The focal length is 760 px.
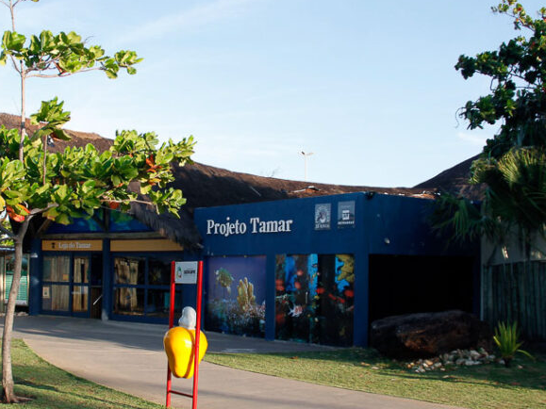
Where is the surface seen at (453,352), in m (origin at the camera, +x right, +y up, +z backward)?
(3.06, -2.54, -13.26)

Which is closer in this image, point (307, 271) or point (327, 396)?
point (327, 396)

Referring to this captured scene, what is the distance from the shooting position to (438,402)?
9918 mm

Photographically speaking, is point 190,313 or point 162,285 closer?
point 190,313

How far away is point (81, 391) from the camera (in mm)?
10038

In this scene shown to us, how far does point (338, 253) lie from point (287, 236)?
1.61 meters

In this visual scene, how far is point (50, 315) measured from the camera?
25.7 meters

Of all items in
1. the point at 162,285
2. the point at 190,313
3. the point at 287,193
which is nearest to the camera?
the point at 190,313

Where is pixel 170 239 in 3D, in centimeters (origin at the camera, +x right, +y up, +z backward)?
(-278, -96, -2041)

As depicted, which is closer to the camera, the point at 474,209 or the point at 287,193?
the point at 474,209

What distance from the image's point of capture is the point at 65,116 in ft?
28.1

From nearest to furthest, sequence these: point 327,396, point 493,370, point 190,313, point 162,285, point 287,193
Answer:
point 190,313 < point 327,396 < point 493,370 < point 162,285 < point 287,193

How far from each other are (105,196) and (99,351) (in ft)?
21.7

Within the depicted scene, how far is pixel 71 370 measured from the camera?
12108 mm

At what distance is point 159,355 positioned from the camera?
48.0 ft

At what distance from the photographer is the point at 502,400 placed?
10.2m

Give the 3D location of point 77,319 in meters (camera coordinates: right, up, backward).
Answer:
(-6.27, -3.72, -24.04)

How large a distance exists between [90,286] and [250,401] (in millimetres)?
15967

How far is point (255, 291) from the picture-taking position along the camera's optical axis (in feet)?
62.3

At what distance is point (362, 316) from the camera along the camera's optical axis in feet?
54.4

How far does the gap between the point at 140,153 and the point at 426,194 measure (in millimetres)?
15610

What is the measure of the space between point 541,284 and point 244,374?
692cm

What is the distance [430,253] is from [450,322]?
4.89m
